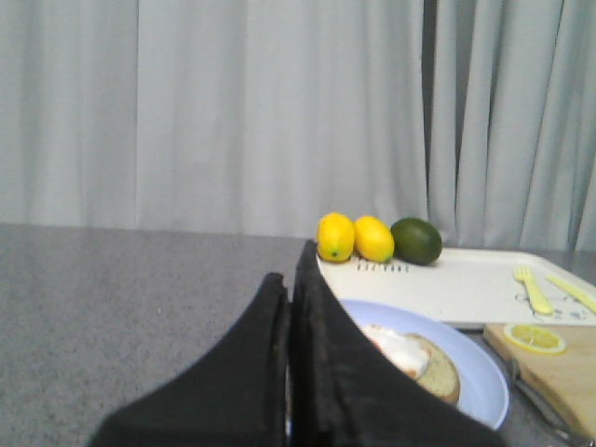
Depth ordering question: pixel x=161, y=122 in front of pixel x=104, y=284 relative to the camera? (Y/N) N
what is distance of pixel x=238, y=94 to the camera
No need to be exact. 782 millimetres
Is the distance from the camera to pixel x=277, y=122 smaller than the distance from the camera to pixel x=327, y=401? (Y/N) N
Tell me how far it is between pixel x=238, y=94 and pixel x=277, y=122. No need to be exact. 81 millimetres
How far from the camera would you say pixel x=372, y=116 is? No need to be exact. 804 millimetres
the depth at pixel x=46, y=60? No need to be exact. 746 millimetres
